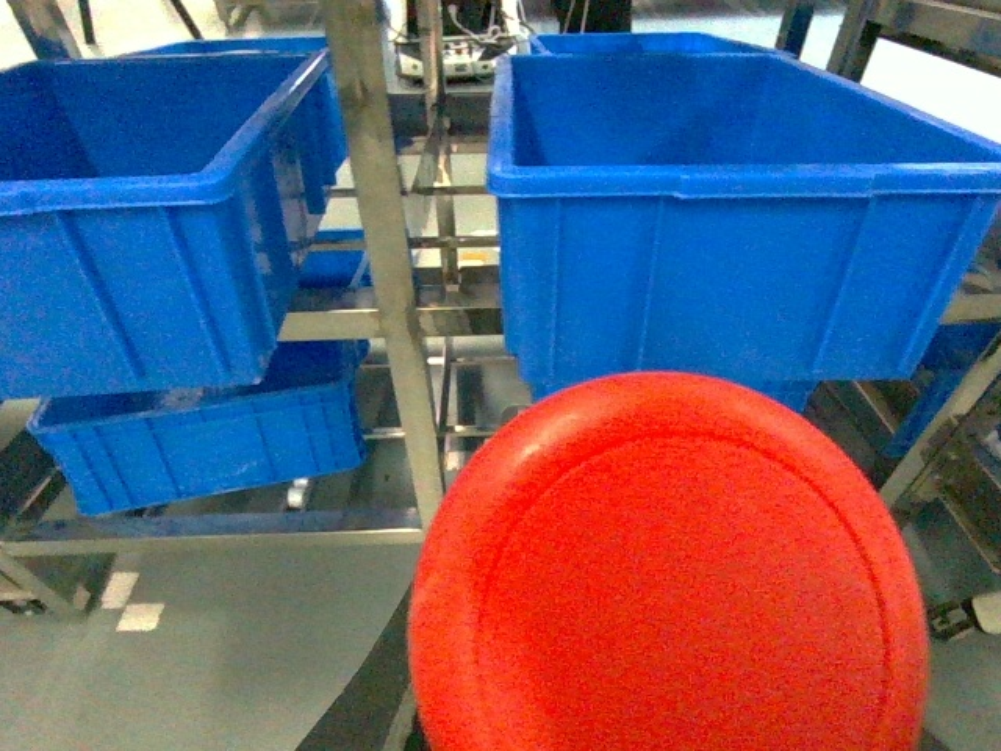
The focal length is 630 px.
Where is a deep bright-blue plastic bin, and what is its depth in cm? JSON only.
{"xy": [165, 446], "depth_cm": 89.3}
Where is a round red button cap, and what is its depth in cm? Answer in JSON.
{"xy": [662, 567], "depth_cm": 7.8}
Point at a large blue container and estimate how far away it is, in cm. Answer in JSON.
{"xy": [161, 204], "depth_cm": 39.1}
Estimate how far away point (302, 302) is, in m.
0.62
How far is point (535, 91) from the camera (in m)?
0.80
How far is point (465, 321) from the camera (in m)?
0.62
